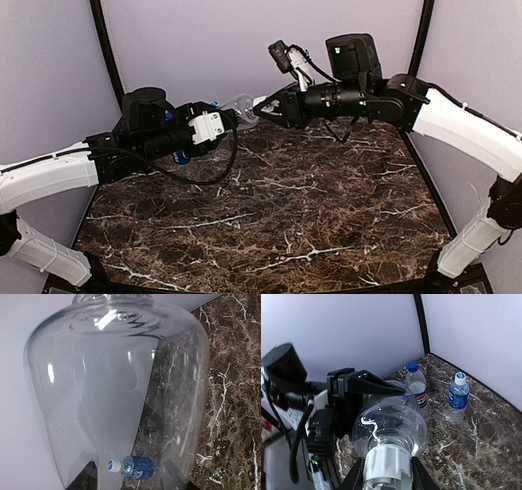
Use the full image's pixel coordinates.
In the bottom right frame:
nearer item, the unlabelled bottle at column 389, row 426 vs pixel column 348, row 412: the unlabelled bottle at column 389, row 426
pixel column 336, row 309 depth value: 50.0 cm
the Pepsi bottle at column 418, row 389 observed depth: 42.3 cm
pixel column 495, row 465 depth estimate: 31.2 cm
